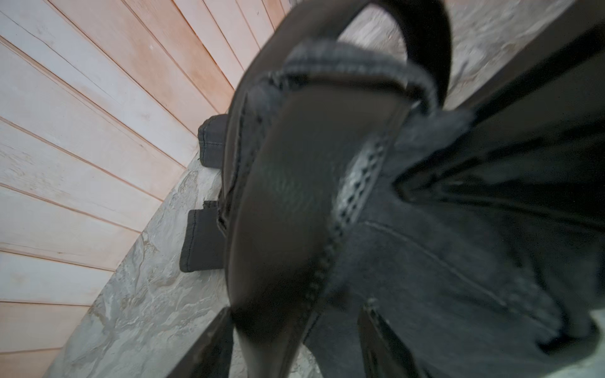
When point (499, 146) and point (461, 57) are compared by distance to the camera, the closer is point (499, 146).
As far as I can tell, point (119, 317) is 0.35 m from the camera.
For point (166, 205) versus point (107, 137), closer to the camera is point (107, 137).
From the lens, point (87, 161) is about 0.32 m away.
As the crow flies, point (87, 161) to point (166, 205) is 0.13 m.
Going straight from point (107, 137) to point (119, 317) covers 0.27 m.
The camera is separated from point (108, 313) by 0.36 m.
The direct distance between point (108, 313) and point (461, 57) works out to 0.70 m.
